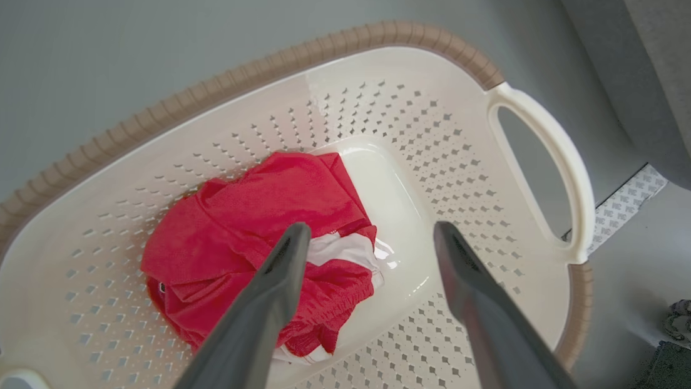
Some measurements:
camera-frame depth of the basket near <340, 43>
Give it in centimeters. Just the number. 15.9
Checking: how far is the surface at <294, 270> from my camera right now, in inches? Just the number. 3.5
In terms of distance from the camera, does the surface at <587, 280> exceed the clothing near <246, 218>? No
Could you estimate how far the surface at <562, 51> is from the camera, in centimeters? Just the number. 34.7
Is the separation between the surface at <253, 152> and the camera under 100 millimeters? No
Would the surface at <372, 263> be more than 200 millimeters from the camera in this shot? Yes
